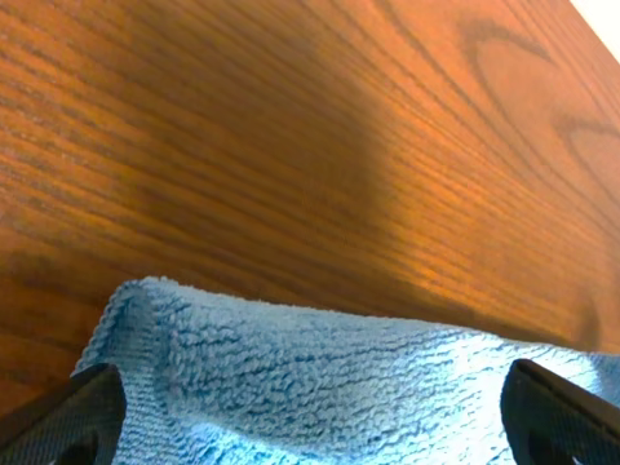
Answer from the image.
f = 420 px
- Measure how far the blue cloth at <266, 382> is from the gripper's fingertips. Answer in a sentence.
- From the fingertips, the distance to the blue cloth at <266, 382> comes to 1.4 cm.
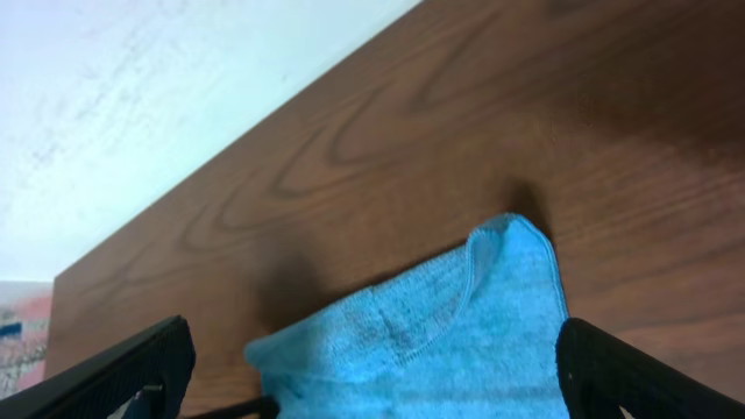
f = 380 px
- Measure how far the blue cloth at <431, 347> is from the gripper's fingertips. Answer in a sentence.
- From the fingertips, the distance to the blue cloth at <431, 347> comes to 21.8 cm.
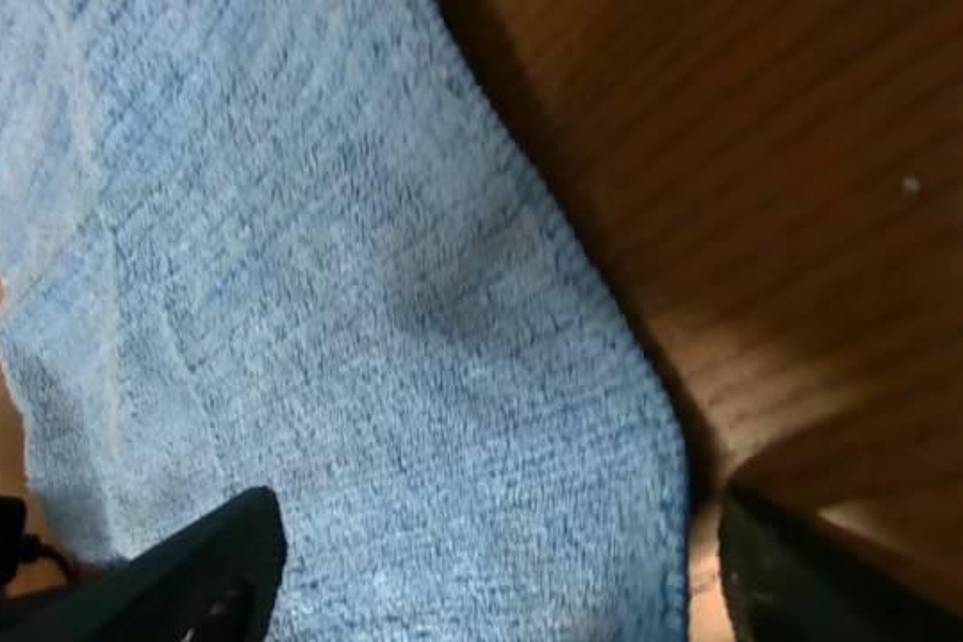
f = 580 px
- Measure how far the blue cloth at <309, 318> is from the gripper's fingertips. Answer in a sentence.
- From the fingertips, the distance to the blue cloth at <309, 318> comes to 7.3 cm.
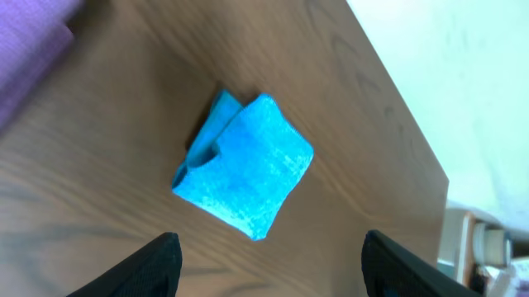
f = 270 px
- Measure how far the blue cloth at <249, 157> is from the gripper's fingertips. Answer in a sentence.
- From the fingertips, the distance to the blue cloth at <249, 157> comes to 21.1 cm.
